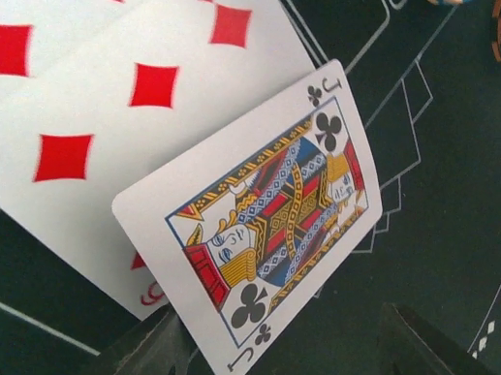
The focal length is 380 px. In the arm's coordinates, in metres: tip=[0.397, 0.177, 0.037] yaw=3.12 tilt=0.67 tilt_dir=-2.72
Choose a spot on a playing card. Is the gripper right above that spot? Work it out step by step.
Playing card: at (243, 224)
Spot straight below the gripper: (256, 302)
Error right in the picture ≈ -0.003 m
Error up in the picture ≈ 0.024 m
Picture right, in the arm's axes = (cos(yaw), sin(yaw)) = (cos(3.12), sin(3.12)) = (-1.000, 0.022)
Picture up, in the arm's axes = (-sin(yaw), cos(yaw)) = (-0.022, -1.000)
Move = error right × picture right + error up × picture up = -0.003 × (-1.000, 0.022) + 0.024 × (-0.022, -1.000) = (0.002, -0.024) m
Goal = tip + move = (0.397, 0.177) + (0.002, -0.024) = (0.399, 0.153) m
Distance to move = √(0.002² + (-0.024)²) = 0.024 m
Lined up (within 0.02 m)? 0.024 ≥ 0.02, so no
